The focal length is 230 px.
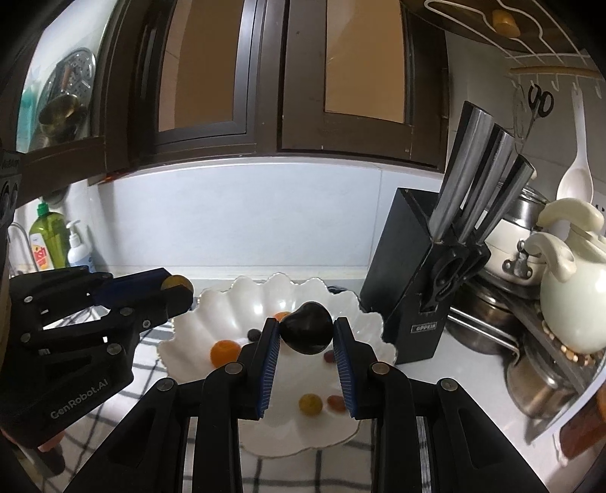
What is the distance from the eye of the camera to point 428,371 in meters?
0.282

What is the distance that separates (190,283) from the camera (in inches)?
5.52

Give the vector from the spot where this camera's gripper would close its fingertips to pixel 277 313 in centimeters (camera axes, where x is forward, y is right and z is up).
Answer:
(23.6, -4.7, -4.7)

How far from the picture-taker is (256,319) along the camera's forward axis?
357 mm

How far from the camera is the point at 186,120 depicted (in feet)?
1.355

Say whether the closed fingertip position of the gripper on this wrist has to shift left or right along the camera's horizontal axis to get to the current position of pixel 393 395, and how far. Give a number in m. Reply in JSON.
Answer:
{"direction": "right", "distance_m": 0.027}

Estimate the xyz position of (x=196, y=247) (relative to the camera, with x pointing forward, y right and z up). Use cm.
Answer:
(39.7, -20.2, 2.6)

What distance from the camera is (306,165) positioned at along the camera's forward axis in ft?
1.144

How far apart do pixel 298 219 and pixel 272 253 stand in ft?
0.253

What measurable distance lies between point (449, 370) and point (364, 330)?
158 millimetres

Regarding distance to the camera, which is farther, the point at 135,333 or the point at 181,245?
the point at 181,245

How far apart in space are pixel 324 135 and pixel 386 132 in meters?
0.125

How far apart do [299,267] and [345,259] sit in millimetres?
88

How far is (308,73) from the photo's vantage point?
32.5 centimetres

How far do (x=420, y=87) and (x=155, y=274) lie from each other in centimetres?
53.9

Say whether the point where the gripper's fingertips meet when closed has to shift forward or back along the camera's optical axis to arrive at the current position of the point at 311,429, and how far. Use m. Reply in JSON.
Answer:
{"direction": "forward", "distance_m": 0.072}

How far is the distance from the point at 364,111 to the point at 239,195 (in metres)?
0.290

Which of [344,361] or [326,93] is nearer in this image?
[344,361]

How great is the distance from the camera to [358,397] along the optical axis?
0.068 metres

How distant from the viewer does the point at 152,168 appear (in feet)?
1.143

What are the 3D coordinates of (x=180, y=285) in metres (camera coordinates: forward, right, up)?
(0.127, -0.077, -0.015)

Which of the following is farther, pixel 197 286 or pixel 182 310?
pixel 197 286

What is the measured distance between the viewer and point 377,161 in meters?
0.408

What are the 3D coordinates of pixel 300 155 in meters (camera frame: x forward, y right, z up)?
(0.397, -0.011, 0.193)

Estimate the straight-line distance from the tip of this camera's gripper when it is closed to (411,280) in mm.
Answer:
160

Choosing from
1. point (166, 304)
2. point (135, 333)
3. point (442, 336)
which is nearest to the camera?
point (135, 333)

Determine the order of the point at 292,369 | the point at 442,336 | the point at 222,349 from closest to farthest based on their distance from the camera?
1. the point at 222,349
2. the point at 292,369
3. the point at 442,336
